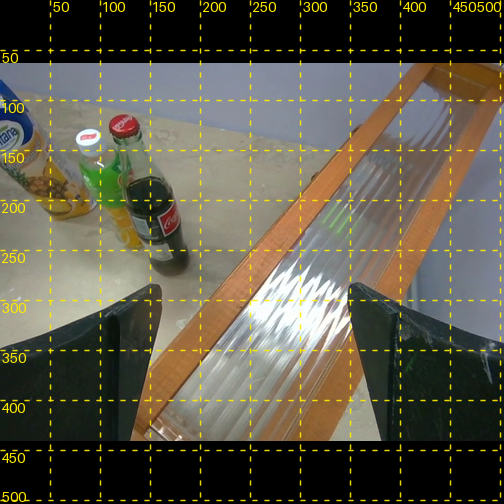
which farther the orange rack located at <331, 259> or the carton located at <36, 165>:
carton
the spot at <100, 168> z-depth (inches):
16
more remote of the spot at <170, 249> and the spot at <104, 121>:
spot at <104, 121>
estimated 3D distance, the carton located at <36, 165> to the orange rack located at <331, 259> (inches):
18
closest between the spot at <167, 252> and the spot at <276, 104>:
spot at <167, 252>
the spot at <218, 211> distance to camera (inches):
24
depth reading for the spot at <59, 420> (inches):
3
